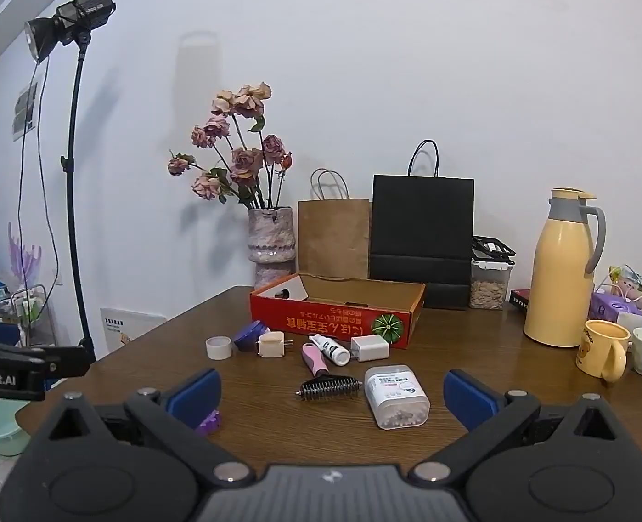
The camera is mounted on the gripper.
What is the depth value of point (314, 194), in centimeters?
roughly 95.6 centimeters
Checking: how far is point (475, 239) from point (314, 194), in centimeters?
roughly 45.3 centimeters
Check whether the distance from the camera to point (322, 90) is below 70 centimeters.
no
